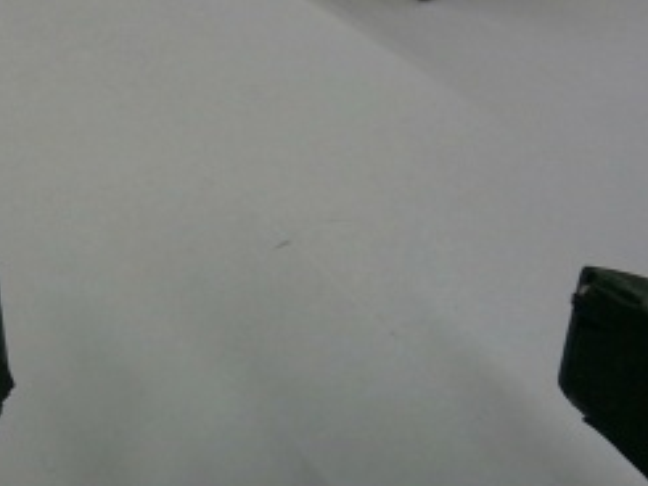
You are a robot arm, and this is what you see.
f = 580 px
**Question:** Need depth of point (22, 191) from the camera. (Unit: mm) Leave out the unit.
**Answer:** 173

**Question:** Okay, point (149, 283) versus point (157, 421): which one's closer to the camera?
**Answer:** point (157, 421)

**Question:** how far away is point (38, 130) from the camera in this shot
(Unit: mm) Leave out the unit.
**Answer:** 191

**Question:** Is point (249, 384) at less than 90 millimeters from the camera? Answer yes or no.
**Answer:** No.

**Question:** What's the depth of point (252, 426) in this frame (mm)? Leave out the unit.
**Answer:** 140

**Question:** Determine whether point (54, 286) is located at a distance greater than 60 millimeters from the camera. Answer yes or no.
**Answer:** Yes.

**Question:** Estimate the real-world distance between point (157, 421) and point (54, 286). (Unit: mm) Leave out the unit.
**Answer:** 51

